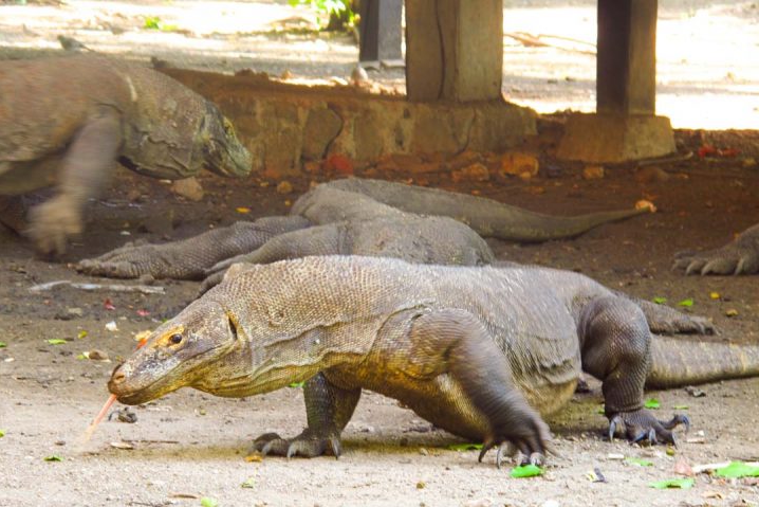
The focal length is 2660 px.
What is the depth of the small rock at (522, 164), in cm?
1851.6
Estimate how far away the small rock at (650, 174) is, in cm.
1782.8
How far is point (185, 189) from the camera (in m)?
17.891
